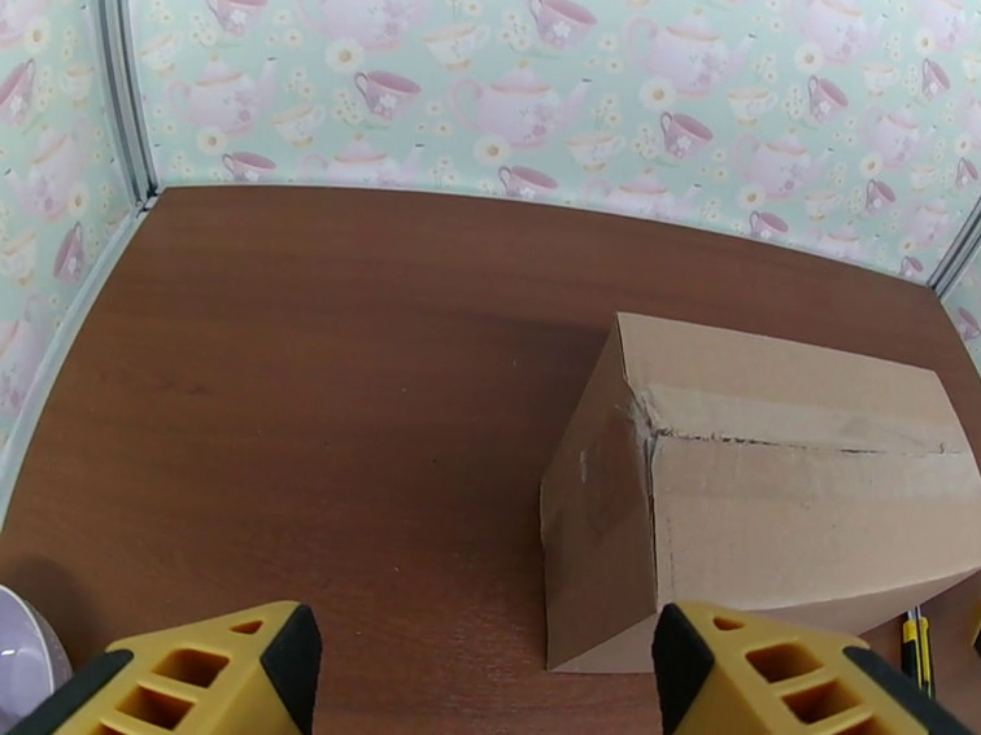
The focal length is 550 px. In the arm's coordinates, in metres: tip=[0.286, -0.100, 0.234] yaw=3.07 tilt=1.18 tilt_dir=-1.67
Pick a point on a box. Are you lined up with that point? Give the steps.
Box: pixel (777, 517)
Where the gripper would land, going straight down: (461, 699)
Gap right in the image ~ 0.114 m
Gap up in the image ~ 0.048 m
Image right, in the arm's axes = (cos(yaw), sin(yaw)) = (cos(3.07), sin(3.07)) = (-0.997, 0.072)
Image up, in the arm's axes = (-sin(yaw), cos(yaw)) = (-0.072, -0.997)
Move = gap right * image right + gap up * image up = 0.114 * (-0.997, 0.072) + 0.048 * (-0.072, -0.997) = (-0.117, -0.040) m
Goal = tip + move = (0.286, -0.100) + (-0.117, -0.040) = (0.169, -0.140) m
Distance to move = sqrt((-0.117)**2 + (-0.040)**2) = 0.124 m
Lined up (within 0.02 m)? 0.124 >= 0.02, so no
